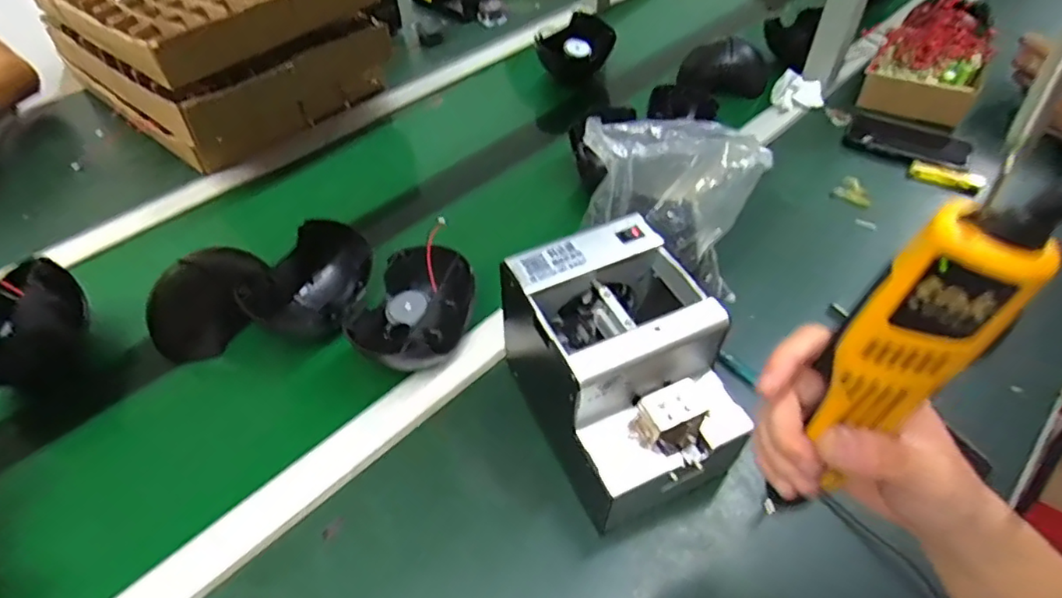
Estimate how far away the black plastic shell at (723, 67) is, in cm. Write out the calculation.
Edge pixels: (678, 71), (771, 71)
Real span ≈ 13.9 cm
Span in the image = 771 - 678 = 93 px
Focal length ≈ 590 px
Depth = focal length * real span / span in the image = 590 * 13.9 / 93 = 88.2 cm
